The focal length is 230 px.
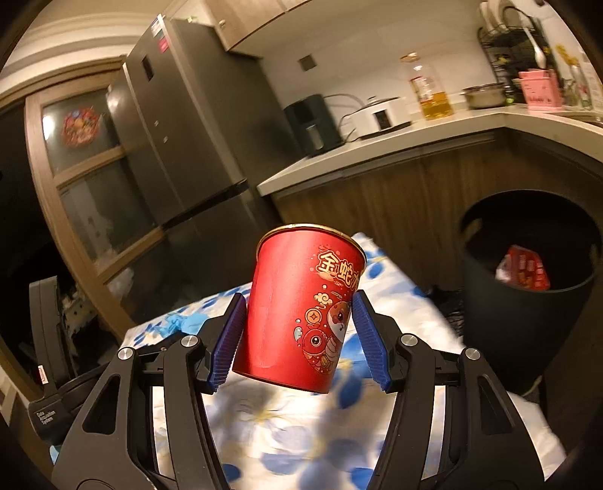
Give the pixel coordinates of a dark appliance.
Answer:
(313,124)

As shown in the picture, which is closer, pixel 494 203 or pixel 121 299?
pixel 494 203

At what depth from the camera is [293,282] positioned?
104 mm

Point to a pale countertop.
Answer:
[377,151]

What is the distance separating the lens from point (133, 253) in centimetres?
104.8

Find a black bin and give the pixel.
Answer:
(528, 302)

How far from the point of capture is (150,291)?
45.45 inches

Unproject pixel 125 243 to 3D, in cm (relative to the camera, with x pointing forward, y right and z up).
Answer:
(107.1, -102.2, -2.0)

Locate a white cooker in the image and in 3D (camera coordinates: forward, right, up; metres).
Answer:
[377, 117], at (0.814, 0.326, 0.507)

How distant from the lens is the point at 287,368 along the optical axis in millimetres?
84

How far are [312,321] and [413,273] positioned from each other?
91.8 cm

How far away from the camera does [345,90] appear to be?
1056 mm

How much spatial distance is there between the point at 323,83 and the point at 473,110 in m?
0.821

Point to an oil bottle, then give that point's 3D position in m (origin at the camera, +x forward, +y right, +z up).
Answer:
(430, 91), at (0.730, 0.581, 0.658)

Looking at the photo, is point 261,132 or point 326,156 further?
point 261,132

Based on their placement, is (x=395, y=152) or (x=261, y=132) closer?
(x=395, y=152)

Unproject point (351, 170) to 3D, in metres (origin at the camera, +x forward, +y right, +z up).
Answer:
(0.763, 0.183, 0.244)

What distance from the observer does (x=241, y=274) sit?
107.0 cm

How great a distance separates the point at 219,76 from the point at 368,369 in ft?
3.745

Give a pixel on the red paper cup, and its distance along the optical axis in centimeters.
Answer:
(302,309), 9.7 centimeters

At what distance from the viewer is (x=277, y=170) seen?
107.0 centimetres

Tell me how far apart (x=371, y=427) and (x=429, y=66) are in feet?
3.948

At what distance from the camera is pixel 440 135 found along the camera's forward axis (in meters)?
0.566
